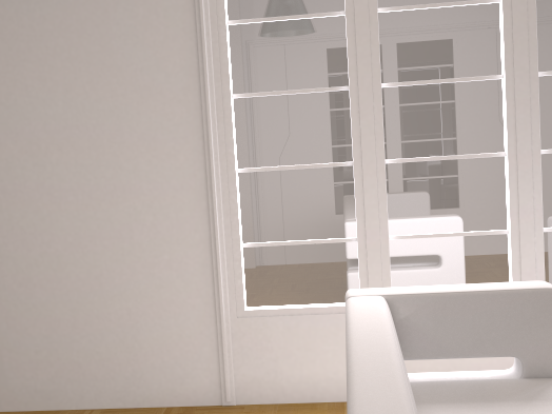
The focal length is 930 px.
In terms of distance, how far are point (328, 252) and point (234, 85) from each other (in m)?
1.04

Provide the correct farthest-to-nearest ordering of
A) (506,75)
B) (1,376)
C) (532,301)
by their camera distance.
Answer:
(1,376) → (506,75) → (532,301)

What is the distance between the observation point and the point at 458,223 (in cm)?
505

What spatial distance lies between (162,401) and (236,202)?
3.94 feet

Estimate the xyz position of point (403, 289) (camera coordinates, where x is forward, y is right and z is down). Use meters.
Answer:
(3.65, 0.50, 0.32)

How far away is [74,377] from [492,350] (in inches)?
103

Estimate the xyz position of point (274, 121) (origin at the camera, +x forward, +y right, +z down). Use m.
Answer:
(5.08, -0.01, -0.46)

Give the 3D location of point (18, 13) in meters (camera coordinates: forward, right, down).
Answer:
(5.07, -1.41, -1.06)

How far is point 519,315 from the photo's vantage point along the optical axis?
354 cm

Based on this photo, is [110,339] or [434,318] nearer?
[434,318]

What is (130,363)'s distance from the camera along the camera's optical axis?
5194 millimetres

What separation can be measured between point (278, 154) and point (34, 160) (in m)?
1.36

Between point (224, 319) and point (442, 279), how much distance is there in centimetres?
120

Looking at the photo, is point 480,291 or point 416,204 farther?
point 416,204

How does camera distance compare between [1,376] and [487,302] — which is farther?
[1,376]

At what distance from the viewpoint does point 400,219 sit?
507cm

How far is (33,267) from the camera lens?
519 cm

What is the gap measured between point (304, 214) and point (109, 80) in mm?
1293

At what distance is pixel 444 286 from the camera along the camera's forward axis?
12.1ft

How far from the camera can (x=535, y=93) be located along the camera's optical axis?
16.2 ft

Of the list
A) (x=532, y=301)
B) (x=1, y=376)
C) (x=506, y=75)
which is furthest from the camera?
(x=1, y=376)

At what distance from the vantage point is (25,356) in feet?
17.2

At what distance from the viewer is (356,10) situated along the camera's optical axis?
4951 millimetres
